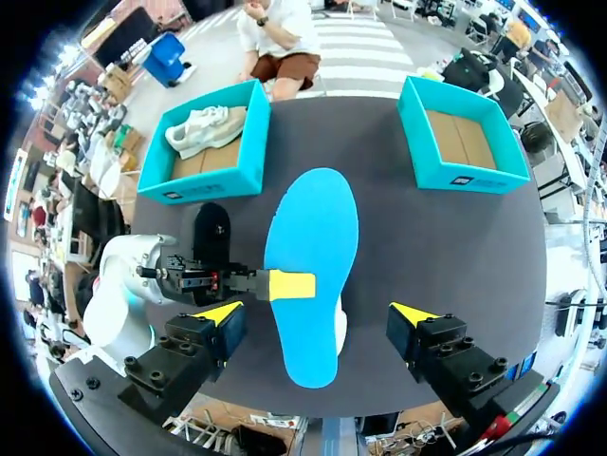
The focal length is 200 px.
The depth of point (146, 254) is 18 cm.
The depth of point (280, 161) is 51 cm.
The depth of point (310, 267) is 18 cm.
